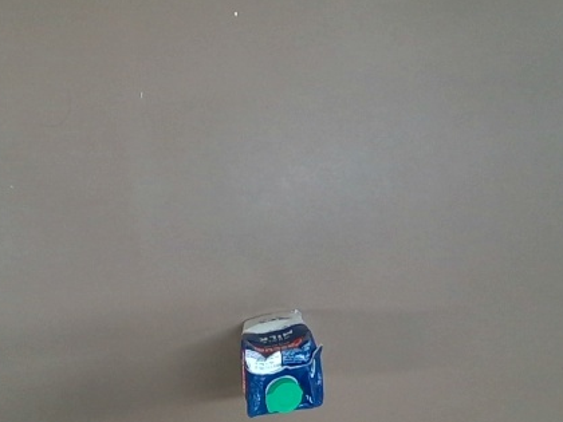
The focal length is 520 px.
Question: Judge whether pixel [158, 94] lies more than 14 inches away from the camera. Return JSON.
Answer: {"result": true}

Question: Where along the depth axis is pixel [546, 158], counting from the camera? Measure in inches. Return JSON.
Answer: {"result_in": 27.2}

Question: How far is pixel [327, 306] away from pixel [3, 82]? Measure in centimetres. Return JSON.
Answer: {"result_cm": 50.5}

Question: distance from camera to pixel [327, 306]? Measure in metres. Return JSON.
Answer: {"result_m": 0.667}

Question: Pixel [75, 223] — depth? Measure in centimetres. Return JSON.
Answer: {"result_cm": 64.8}

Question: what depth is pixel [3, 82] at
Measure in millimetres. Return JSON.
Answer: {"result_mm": 649}

